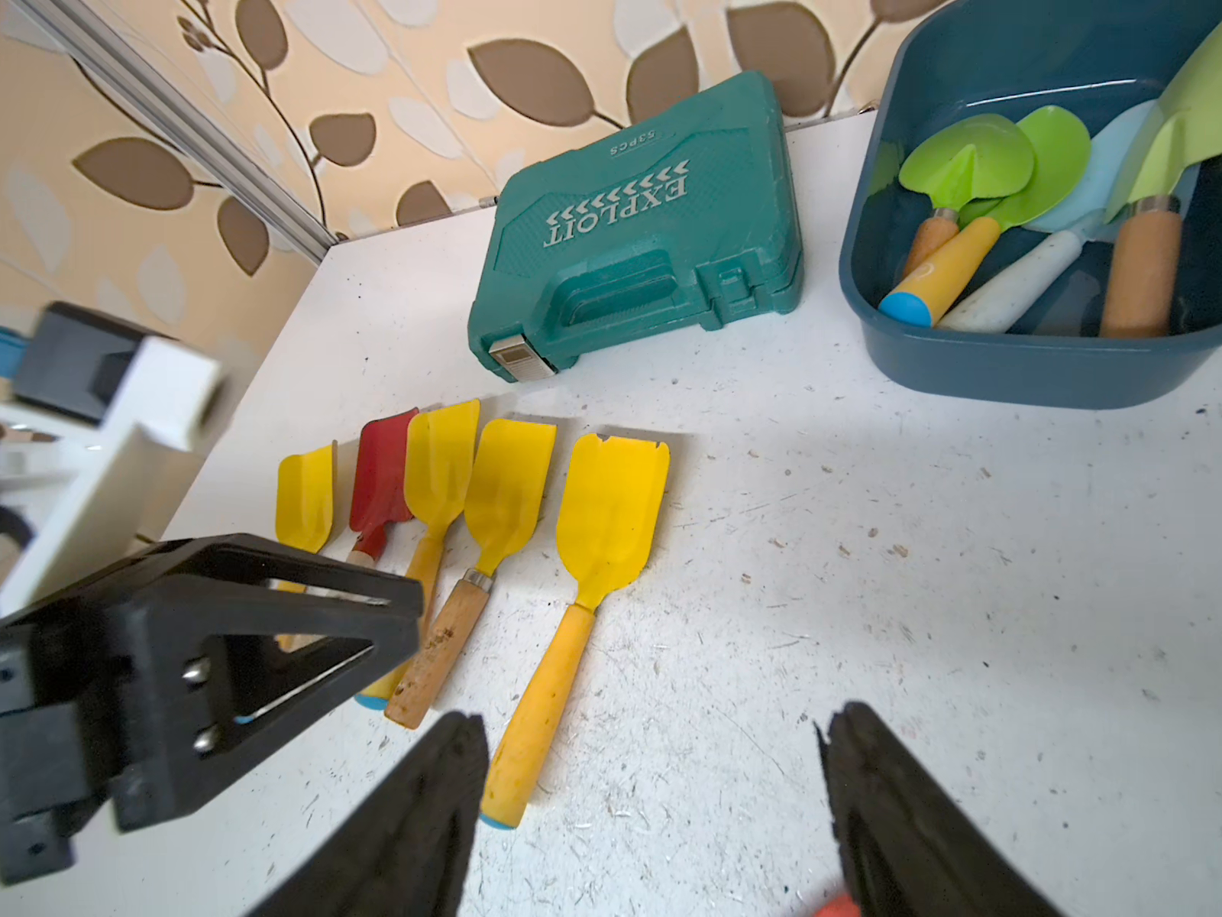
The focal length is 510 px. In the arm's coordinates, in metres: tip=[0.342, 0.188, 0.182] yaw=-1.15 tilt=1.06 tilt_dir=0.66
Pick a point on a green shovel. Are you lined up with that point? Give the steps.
Green shovel: pixel (1199, 111)
Where the gripper would land if lowered vertically: (796, 770)
Gap right in the picture ≈ 0.221 m
Gap up in the picture ≈ 0.233 m
Picture right, in the arm's axes = (cos(yaw), sin(yaw)) = (cos(-1.15), sin(-1.15)) = (0.408, -0.913)
Picture up, in the arm's axes = (-sin(yaw), cos(yaw)) = (0.913, 0.408)
Move = gap right × picture right + gap up × picture up = 0.221 × (0.408, -0.913) + 0.233 × (0.913, 0.408) = (0.303, -0.107) m
Target = tip + move = (0.342, 0.188) + (0.303, -0.107) = (0.645, 0.081) m
Length of the move = √(0.303² + (-0.107)²) = 0.321 m
Lined up (within 0.02 m)? 0.321 ≥ 0.02, so no
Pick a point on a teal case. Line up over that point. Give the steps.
Teal case: pixel (635, 230)
Where the gripper would land if lowered vertically: (796, 770)
Gap right in the picture ≈ -0.053 m
Gap up in the picture ≈ 0.296 m
Picture right, in the arm's axes = (cos(yaw), sin(yaw)) = (cos(-1.15), sin(-1.15)) = (0.408, -0.913)
Picture up, in the arm's axes = (-sin(yaw), cos(yaw)) = (0.913, 0.408)
Move = gap right × picture right + gap up × picture up = -0.053 × (0.408, -0.913) + 0.296 × (0.913, 0.408) = (0.249, 0.169) m
Target = tip + move = (0.342, 0.188) + (0.249, 0.169) = (0.591, 0.357) m
Length of the move = √(0.249² + 0.169²) = 0.301 m
Lined up to begin with (within 0.02 m)? 0.301 ≥ 0.02, so no
